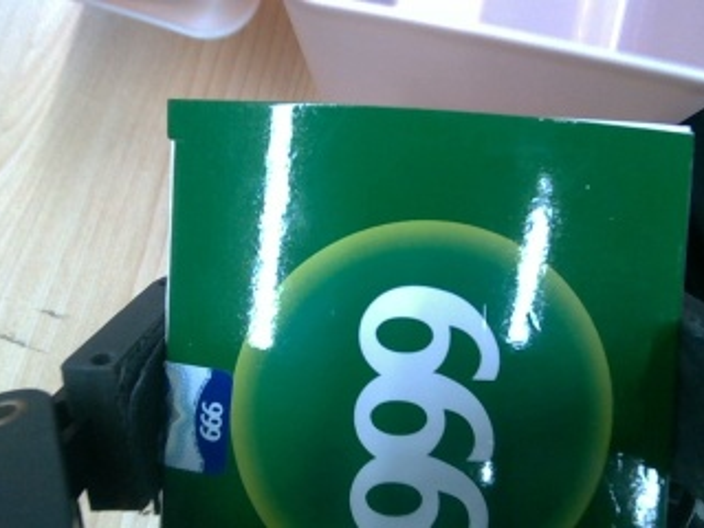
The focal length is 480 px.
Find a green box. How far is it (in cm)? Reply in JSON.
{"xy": [425, 302], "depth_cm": 7.1}
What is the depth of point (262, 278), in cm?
7.2
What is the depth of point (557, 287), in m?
0.071
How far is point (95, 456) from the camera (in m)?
0.066
